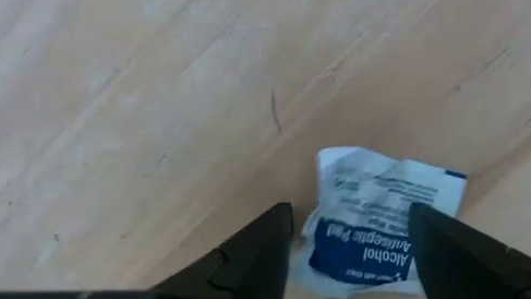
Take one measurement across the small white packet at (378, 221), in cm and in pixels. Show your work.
Real size ≈ 4.2 cm
Edge pixels: (361, 292), (394, 160)
Size in the image = √((394 − 361)² + (292 − 160)²) = 136 px
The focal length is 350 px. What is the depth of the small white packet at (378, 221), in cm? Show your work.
Depth = focal length × real size ÷ size in the image = 350 × 4.2 ÷ 136 = 10.8 cm
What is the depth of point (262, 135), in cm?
9.8
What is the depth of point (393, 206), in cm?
10.4
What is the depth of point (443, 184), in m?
0.104
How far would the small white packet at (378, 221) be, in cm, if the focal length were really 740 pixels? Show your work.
Depth = focal length × real size ÷ size in the image = 740 × 4.2 ÷ 136 = 22.9 cm
